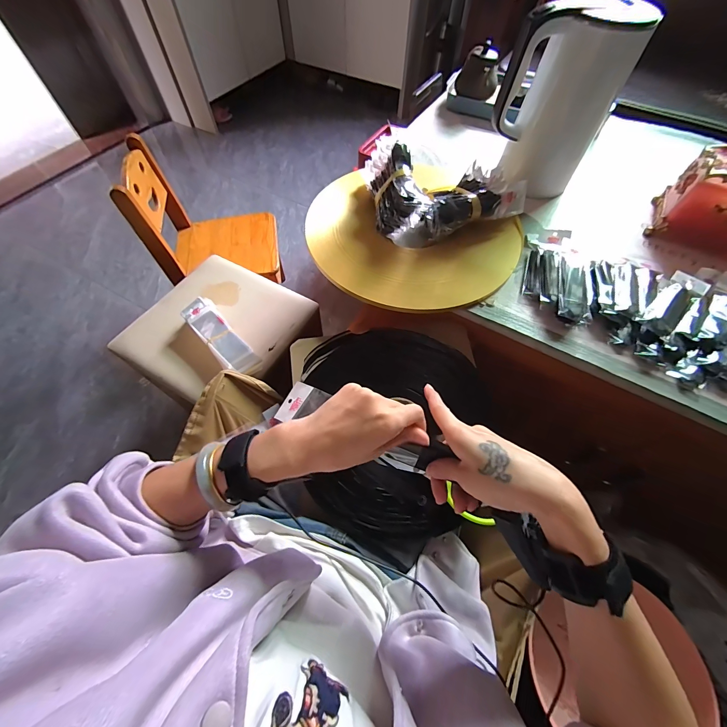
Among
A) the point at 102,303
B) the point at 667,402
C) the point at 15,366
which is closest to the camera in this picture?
the point at 667,402

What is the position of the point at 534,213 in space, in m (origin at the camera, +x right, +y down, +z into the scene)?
(0.341, -0.299, 0.631)

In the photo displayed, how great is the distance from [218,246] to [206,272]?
0.771ft

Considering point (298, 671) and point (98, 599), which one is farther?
point (298, 671)

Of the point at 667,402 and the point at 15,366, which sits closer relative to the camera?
the point at 667,402

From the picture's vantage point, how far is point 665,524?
3.205ft

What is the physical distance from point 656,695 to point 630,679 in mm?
13

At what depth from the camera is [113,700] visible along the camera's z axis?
156 mm

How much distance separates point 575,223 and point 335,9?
6.964ft

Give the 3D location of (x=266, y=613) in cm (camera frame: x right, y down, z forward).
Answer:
(-7.2, 18.5, 23.4)

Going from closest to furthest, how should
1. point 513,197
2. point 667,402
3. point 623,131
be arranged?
point 667,402 < point 513,197 < point 623,131

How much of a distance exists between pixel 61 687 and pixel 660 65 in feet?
9.048

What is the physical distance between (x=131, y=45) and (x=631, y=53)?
2379 millimetres

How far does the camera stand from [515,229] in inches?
22.66

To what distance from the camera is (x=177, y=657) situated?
18.8cm

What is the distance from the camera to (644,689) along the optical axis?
0.199 metres

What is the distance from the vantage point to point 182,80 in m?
1.711

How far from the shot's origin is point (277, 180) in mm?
1587

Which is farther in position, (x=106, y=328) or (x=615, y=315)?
(x=106, y=328)

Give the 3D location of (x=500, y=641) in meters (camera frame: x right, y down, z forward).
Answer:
(0.169, 0.341, 0.389)

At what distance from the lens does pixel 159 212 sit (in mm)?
833

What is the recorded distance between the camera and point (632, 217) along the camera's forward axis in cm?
62.9

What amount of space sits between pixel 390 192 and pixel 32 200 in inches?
74.44
